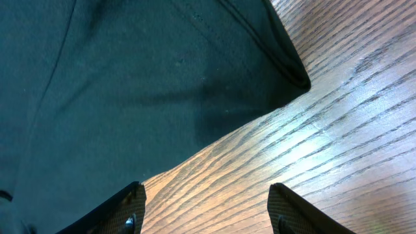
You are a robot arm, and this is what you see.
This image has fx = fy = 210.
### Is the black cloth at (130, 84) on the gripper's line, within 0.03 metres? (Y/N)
N

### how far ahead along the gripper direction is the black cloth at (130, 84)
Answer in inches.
The black cloth at (130, 84) is 2.8 inches ahead.

